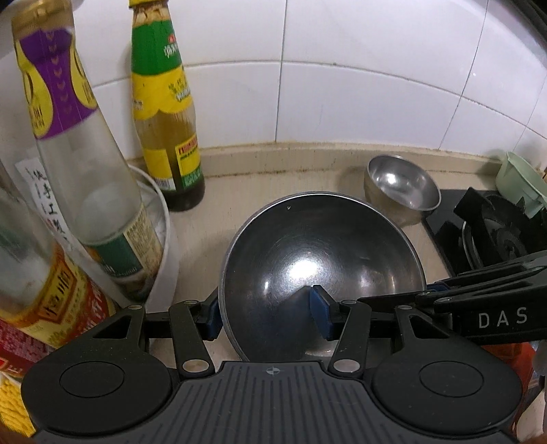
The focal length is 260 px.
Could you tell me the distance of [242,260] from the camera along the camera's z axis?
141mm

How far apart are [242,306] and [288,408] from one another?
0.305 feet

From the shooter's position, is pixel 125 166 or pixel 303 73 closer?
pixel 125 166

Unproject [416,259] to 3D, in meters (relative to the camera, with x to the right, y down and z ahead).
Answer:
(0.086, 0.017, 0.135)

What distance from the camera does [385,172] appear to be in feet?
1.120

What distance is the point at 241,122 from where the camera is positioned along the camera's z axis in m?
0.327

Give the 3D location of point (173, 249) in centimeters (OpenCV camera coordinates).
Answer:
(-9.4, 1.9, 23.4)

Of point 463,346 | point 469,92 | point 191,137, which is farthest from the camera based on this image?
point 469,92

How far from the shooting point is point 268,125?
338mm

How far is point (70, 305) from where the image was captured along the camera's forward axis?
0.362ft

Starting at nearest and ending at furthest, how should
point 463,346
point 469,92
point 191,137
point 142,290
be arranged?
point 463,346 < point 142,290 < point 191,137 < point 469,92

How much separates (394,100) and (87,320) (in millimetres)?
446

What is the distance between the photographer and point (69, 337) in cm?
11.0

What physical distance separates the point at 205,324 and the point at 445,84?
46.5 centimetres

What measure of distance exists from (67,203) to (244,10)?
10.35 inches

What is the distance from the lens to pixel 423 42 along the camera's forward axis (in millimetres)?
245

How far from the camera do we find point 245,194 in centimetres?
35.2

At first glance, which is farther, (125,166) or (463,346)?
(125,166)

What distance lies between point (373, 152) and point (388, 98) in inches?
3.78

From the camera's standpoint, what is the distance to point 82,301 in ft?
0.404

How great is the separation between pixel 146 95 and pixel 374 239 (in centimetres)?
22.8

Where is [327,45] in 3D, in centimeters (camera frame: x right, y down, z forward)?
(6.9, -23.0, 25.4)

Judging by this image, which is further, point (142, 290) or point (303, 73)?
point (303, 73)
